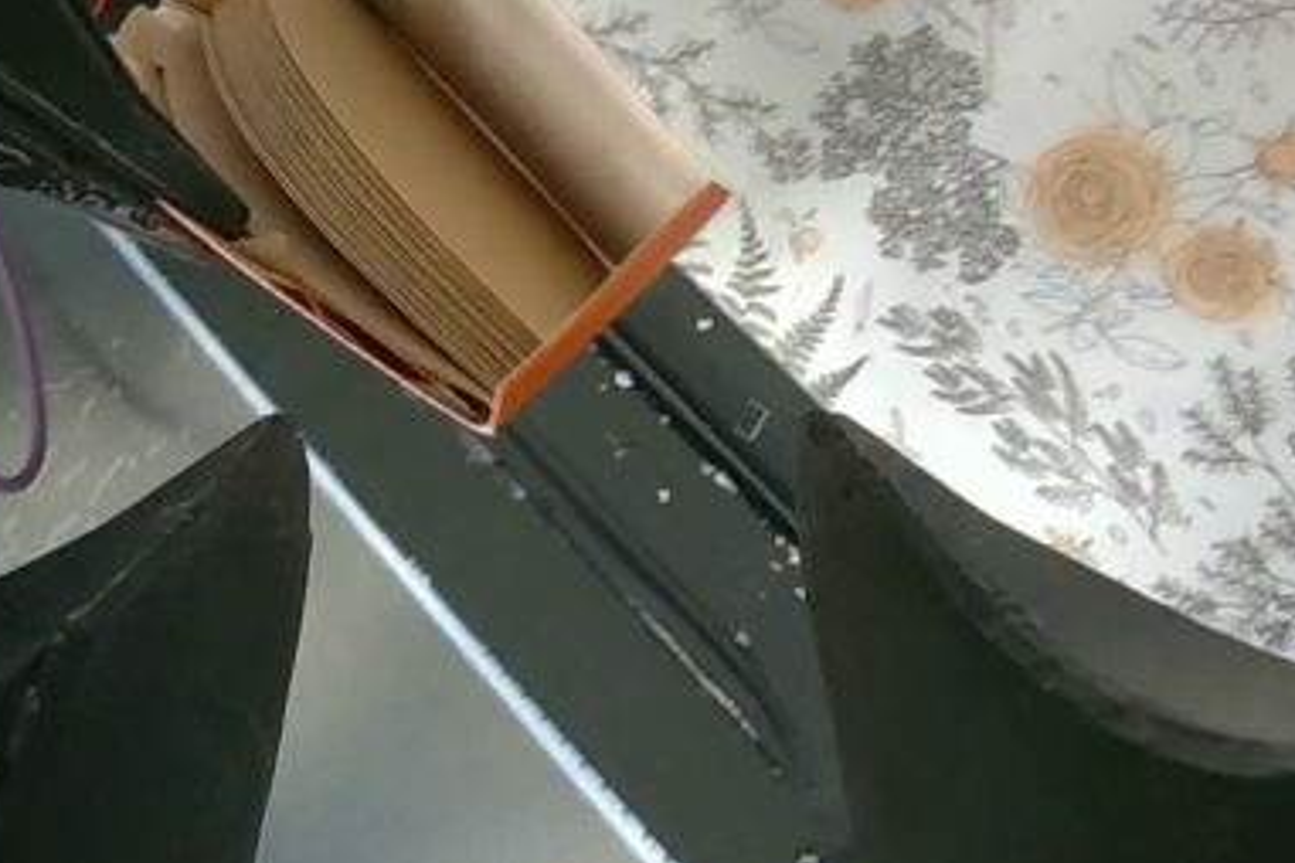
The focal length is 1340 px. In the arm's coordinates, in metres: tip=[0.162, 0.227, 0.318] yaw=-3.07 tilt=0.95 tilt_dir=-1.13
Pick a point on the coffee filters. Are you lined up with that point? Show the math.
Coffee filters: pixel (382, 127)
Spot straight below the gripper: (1003, 325)
Error right in the image ~ -0.060 m
Error up in the image ~ 0.044 m
Image right, in the arm's axes = (cos(yaw), sin(yaw)) = (cos(-3.07), sin(-3.07)) = (-0.997, -0.072)
Image up, in the arm's axes = (-sin(yaw), cos(yaw)) = (0.072, -0.997)
Move = error right * image right + error up * image up = -0.060 * (-0.997, -0.072) + 0.044 * (0.072, -0.997) = (0.063, -0.040) m
New position = tip + move = (0.162, 0.227) + (0.063, -0.040) = (0.225, 0.187) m
Distance to move = sqrt(0.063**2 + (-0.040)**2) = 0.075 m
Lined up (within 0.02 m)? 0.075 >= 0.02, so no
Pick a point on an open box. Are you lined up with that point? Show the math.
Open box: pixel (599, 300)
Spot straight below the gripper: (1003, 325)
Error right in the image ~ -0.022 m
Error up in the image ~ 0.015 m
Image right, in the arm's axes = (cos(yaw), sin(yaw)) = (cos(-3.07), sin(-3.07)) = (-0.997, -0.072)
Image up, in the arm's axes = (-sin(yaw), cos(yaw)) = (0.072, -0.997)
Move = error right * image right + error up * image up = -0.022 * (-0.997, -0.072) + 0.015 * (0.072, -0.997) = (0.023, -0.013) m
New position = tip + move = (0.162, 0.227) + (0.023, -0.013) = (0.185, 0.214) m
Distance to move = sqrt(0.023**2 + (-0.013)**2) = 0.026 m
Lined up (within 0.02 m)? 0.026 >= 0.02, so no
